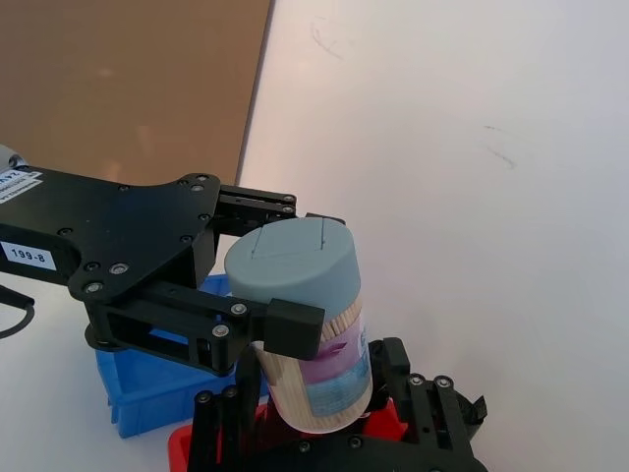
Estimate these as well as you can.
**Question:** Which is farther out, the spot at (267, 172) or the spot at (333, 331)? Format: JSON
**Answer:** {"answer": "spot at (267, 172)"}

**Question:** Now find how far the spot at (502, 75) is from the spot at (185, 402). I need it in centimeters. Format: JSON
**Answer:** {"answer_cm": 47.6}

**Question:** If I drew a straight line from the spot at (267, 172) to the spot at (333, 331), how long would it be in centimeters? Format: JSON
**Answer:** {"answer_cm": 69.7}

